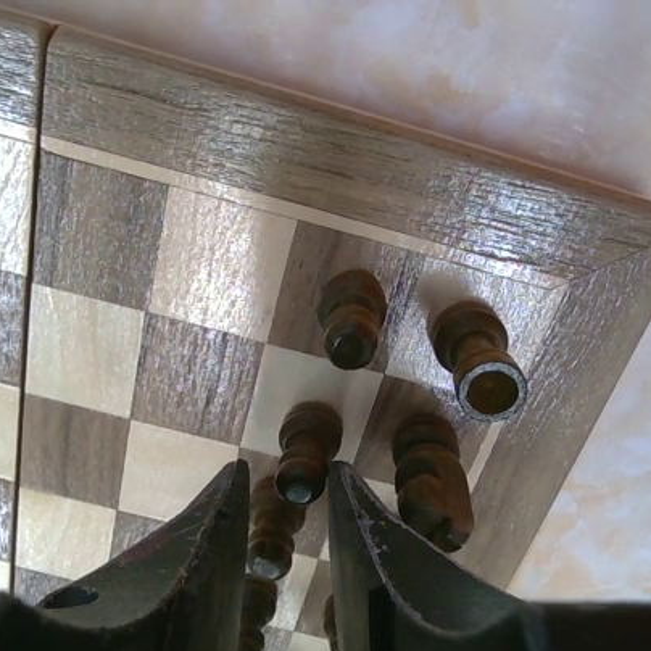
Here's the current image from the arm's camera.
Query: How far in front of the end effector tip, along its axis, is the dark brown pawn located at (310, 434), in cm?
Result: 1.0 cm
